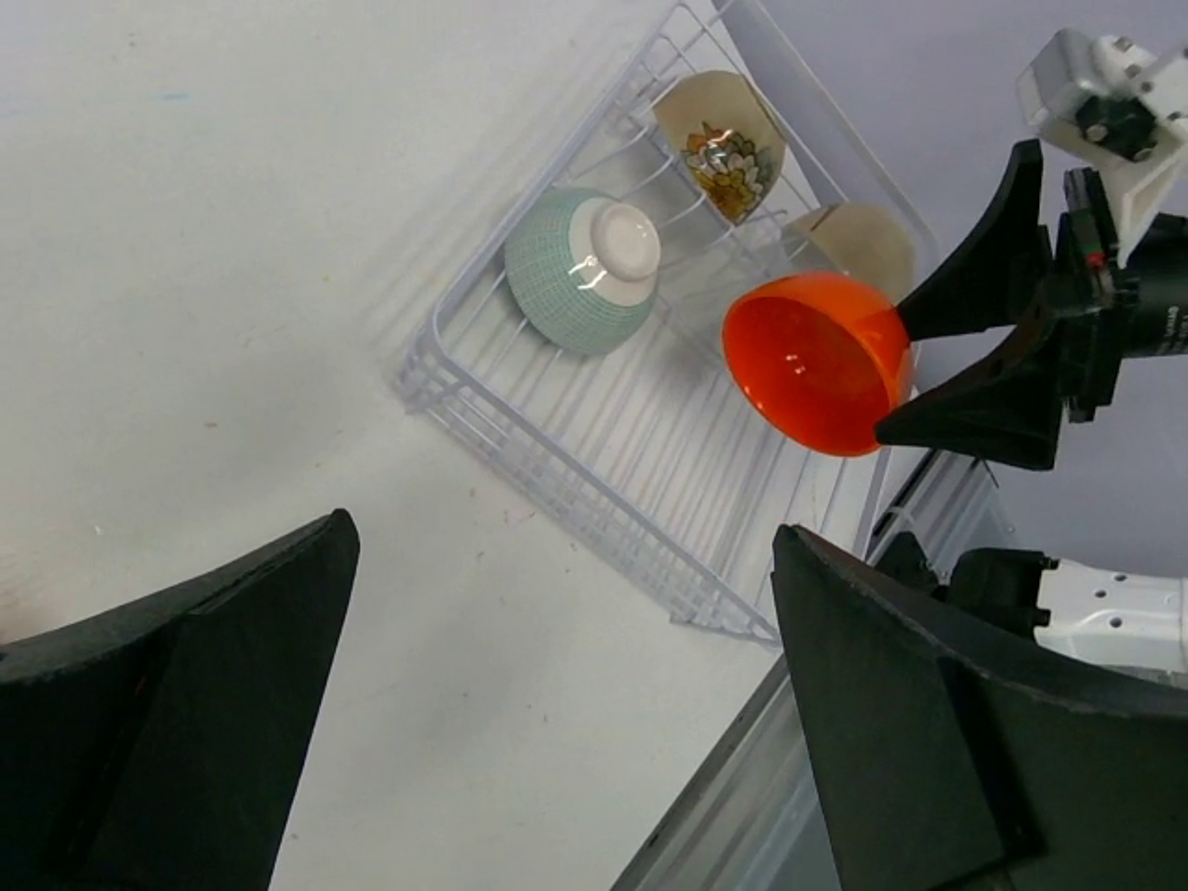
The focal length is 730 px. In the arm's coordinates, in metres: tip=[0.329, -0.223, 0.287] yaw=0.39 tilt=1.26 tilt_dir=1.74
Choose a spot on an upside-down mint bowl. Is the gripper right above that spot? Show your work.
Upside-down mint bowl: at (585, 270)
Going straight down, the gripper lands at: (274, 618)
Error right in the image ≈ 0.134 m
Error up in the image ≈ 0.207 m
Image right, in the arm's axes = (cos(yaw), sin(yaw)) = (cos(0.39), sin(0.39)) = (0.925, 0.380)
Image up, in the arm's axes = (-sin(yaw), cos(yaw)) = (-0.380, 0.925)
Move = error right * image right + error up * image up = 0.134 * (0.925, 0.380) + 0.207 * (-0.380, 0.925) = (0.045, 0.242) m
Target = tip + move = (0.329, -0.223) + (0.045, 0.242) = (0.374, 0.019) m
Distance to move = sqrt(0.045^2 + 0.242^2) = 0.246 m
Lined up (within 0.02 m)? 0.246 >= 0.02, so no
